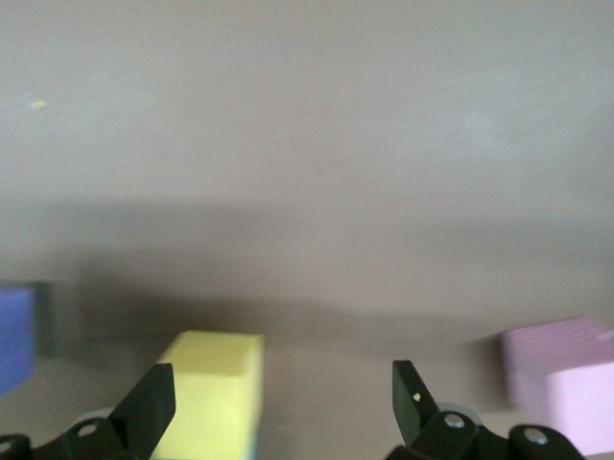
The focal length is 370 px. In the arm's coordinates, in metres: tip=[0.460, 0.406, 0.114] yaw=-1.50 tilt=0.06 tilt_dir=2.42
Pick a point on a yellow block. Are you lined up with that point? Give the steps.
Yellow block: at (216, 364)
Spot straight below the gripper: (299, 286)
Gap right in the image ≈ -0.049 m
Gap up in the image ≈ -0.034 m
Image right, in the arm's axes = (cos(yaw), sin(yaw)) = (cos(-1.50), sin(-1.50)) = (0.071, -0.997)
Image up, in the arm's axes = (-sin(yaw), cos(yaw)) = (0.997, 0.071)
Move = gap right × image right + gap up × image up = -0.049 × (0.071, -0.997) + (-0.034) × (0.997, 0.071) = (-0.037, 0.046) m
Goal = tip + move = (0.460, 0.406) + (-0.037, 0.046) = (0.423, 0.452) m
Distance to move = √((-0.037)² + 0.046²) = 0.059 m
Lined up (within 0.02 m)? 0.059 ≥ 0.02, so no
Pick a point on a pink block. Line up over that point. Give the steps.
Pink block: at (559, 363)
Spot straight below the gripper: (299, 286)
Gap right in the image ≈ 0.174 m
Gap up in the image ≈ -0.041 m
Image right, in the arm's axes = (cos(yaw), sin(yaw)) = (cos(-1.50), sin(-1.50)) = (0.071, -0.997)
Image up, in the arm's axes = (-sin(yaw), cos(yaw)) = (0.997, 0.071)
Move = gap right × image right + gap up × image up = 0.174 × (0.071, -0.997) + (-0.041) × (0.997, 0.071) = (-0.029, -0.176) m
Goal = tip + move = (0.460, 0.406) + (-0.029, -0.176) = (0.431, 0.230) m
Distance to move = √((-0.029)² + (-0.176)²) = 0.178 m
Lined up before the move (within 0.02 m)? 0.178 ≥ 0.02, so no
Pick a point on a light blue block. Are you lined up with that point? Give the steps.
Light blue block: at (15, 299)
Spot straight below the gripper: (299, 286)
Gap right in the image ≈ -0.207 m
Gap up in the image ≈ -0.004 m
Image right, in the arm's axes = (cos(yaw), sin(yaw)) = (cos(-1.50), sin(-1.50)) = (0.071, -0.997)
Image up, in the arm's axes = (-sin(yaw), cos(yaw)) = (0.997, 0.071)
Move = gap right × image right + gap up × image up = -0.207 × (0.071, -0.997) + (-0.004) × (0.997, 0.071) = (-0.019, 0.206) m
Goal = tip + move = (0.460, 0.406) + (-0.019, 0.206) = (0.441, 0.612) m
Distance to move = √((-0.019)² + 0.206²) = 0.207 m
Lined up (within 0.02 m)? 0.207 ≥ 0.02, so no
